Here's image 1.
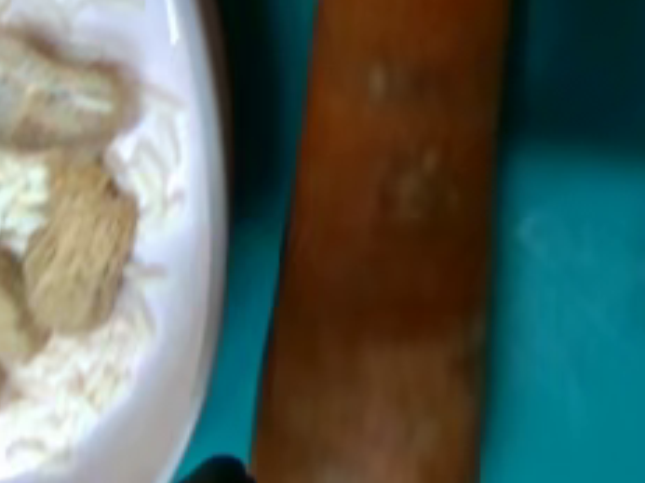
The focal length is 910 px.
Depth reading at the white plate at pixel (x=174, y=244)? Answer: 12cm
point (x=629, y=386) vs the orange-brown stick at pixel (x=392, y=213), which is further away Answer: point (x=629, y=386)
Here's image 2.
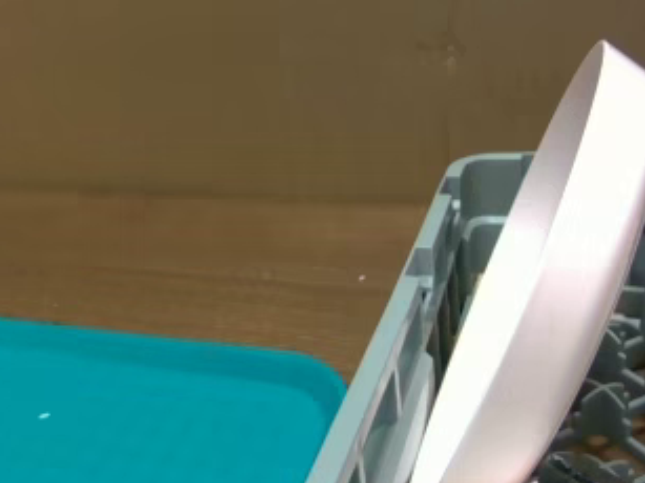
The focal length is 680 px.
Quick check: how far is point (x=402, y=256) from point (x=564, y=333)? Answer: 38cm
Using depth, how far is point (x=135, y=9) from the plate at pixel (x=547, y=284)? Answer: 58cm
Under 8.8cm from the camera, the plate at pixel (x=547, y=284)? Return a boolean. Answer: false
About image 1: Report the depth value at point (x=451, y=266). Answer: 10cm
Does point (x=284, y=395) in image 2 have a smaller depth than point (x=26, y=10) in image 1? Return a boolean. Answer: false
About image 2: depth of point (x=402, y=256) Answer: 56cm
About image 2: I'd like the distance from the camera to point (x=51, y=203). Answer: 75cm
